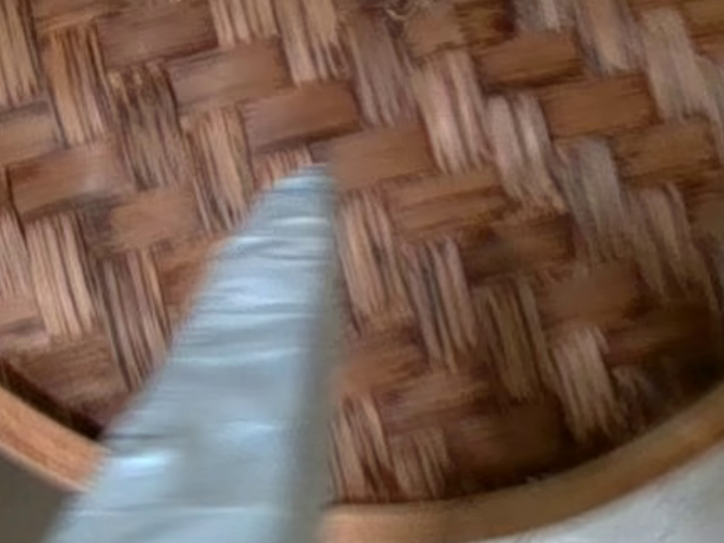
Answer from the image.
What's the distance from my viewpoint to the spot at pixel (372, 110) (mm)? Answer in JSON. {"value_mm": 237}
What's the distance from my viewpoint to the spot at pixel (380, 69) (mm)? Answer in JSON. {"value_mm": 238}
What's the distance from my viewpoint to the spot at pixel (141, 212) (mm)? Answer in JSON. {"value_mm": 238}
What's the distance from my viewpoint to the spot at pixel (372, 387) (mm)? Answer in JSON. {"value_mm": 233}
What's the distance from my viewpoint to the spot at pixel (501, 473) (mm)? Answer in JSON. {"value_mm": 232}
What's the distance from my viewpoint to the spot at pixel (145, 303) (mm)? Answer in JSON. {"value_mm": 238}
